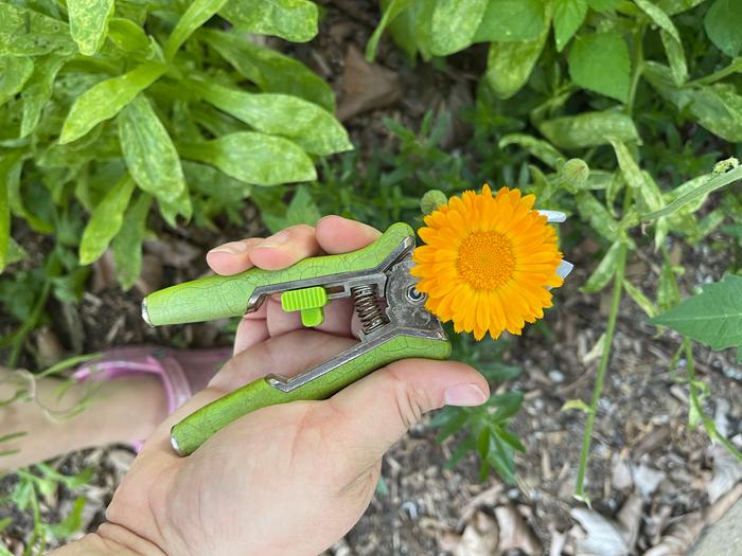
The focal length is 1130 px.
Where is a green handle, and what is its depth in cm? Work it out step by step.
Position in the image: (306, 391)
Edges: (171, 435), (444, 340)
Apparent size = √((444 - 171)² + (435 - 340)²) = 289 px
Real size ≈ 11.6 cm
Distance = focal length × real size / apparent size = 1130 × 11.6 / 289 = 45.4 cm
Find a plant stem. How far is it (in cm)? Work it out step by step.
Position in the image: (600, 371)
Edges: (577, 498), (623, 244)
Apparent size = √((623 - 577)² + (498 - 244)²) = 258 px
Real size ≈ 11.9 cm
Distance = focal length × real size / apparent size = 1130 × 11.9 / 258 = 52.1 cm
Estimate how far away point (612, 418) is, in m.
0.635
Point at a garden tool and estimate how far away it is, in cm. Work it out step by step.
Position in the image: (311, 297)
Edges: (148, 322), (565, 262)
Apparent size = √((565 - 148)² + (322 - 262)²) = 421 px
Real size ≈ 16.4 cm
Distance = focal length × real size / apparent size = 1130 × 16.4 / 421 = 44.0 cm
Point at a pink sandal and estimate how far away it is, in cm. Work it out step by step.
Position in the image: (159, 364)
Edges: (78, 369), (218, 369)
Apparent size = 218 - 78 = 140 px
Real size ≈ 8.4 cm
Distance = focal length × real size / apparent size = 1130 × 8.4 / 140 = 67.8 cm
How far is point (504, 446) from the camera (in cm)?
55.0
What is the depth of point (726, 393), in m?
0.619
